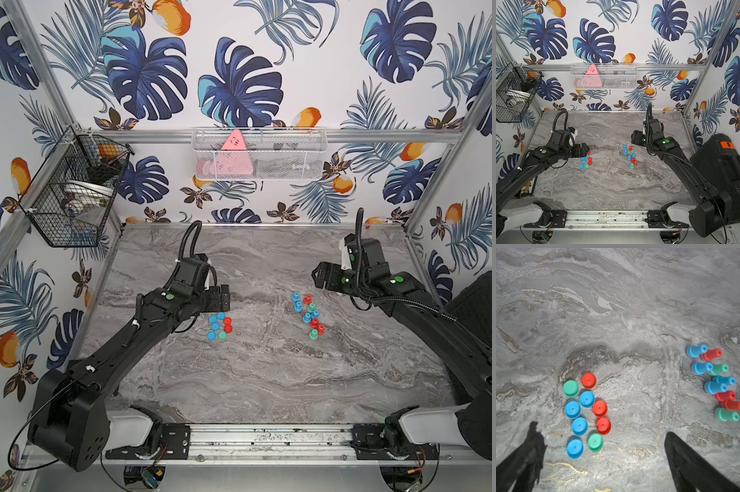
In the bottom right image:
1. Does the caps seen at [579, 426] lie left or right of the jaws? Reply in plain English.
The side of the gripper that the caps seen at [579, 426] is on is the left.
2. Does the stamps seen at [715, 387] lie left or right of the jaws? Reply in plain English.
The side of the gripper that the stamps seen at [715, 387] is on is the right.
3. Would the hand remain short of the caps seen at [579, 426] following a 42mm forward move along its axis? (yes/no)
Yes
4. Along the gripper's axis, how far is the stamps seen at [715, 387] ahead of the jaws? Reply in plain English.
In the gripper's forward direction, the gap from the tips to the stamps seen at [715, 387] measures 0.170m.
